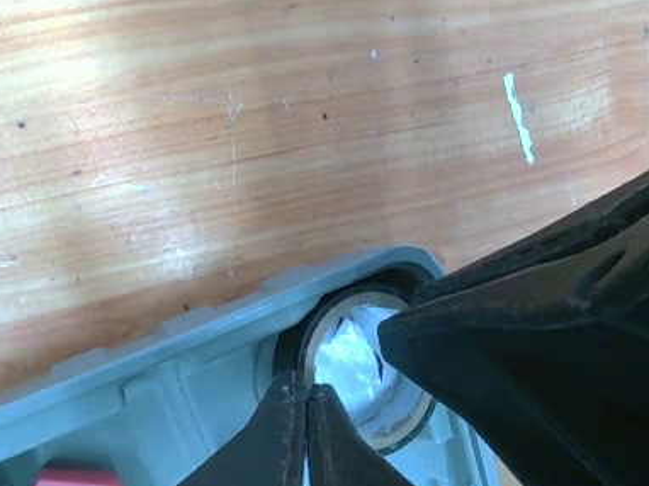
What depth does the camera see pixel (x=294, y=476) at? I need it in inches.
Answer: 3 in
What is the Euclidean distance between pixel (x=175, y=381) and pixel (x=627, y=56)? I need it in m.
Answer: 0.16 m
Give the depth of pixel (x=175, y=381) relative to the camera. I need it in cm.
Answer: 16 cm
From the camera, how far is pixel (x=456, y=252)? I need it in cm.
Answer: 19 cm
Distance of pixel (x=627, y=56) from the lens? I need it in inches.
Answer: 8 in
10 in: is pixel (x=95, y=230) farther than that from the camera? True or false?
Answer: false
